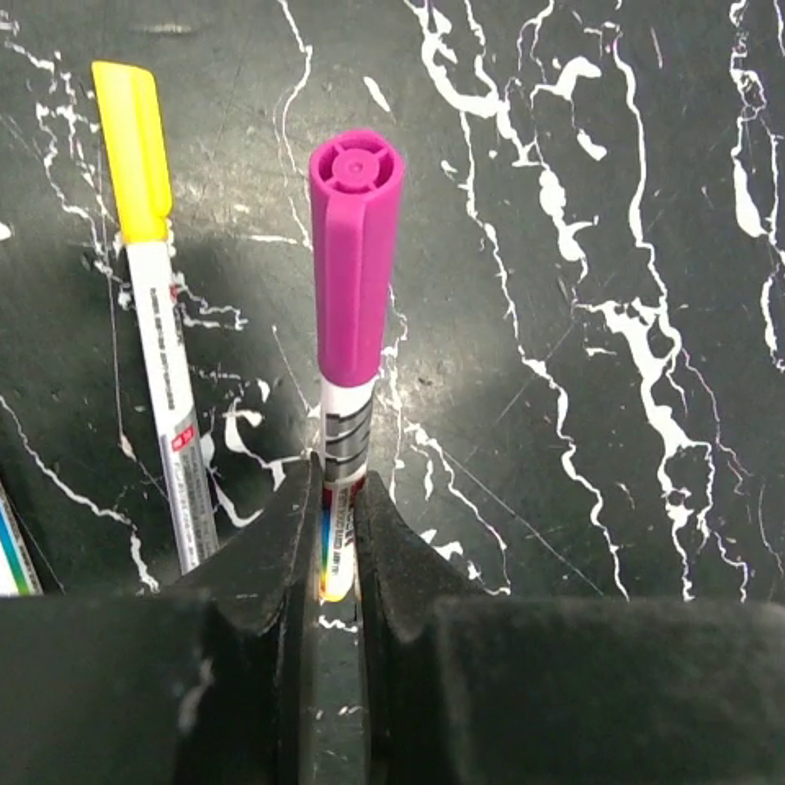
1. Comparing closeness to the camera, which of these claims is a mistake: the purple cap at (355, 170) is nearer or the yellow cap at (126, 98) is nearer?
the yellow cap is nearer
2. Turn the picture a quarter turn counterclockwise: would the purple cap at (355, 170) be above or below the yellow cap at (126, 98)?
above
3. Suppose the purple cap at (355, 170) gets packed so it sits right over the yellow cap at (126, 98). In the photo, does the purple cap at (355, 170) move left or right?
left
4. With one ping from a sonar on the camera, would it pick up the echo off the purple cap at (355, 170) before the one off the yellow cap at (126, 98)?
yes
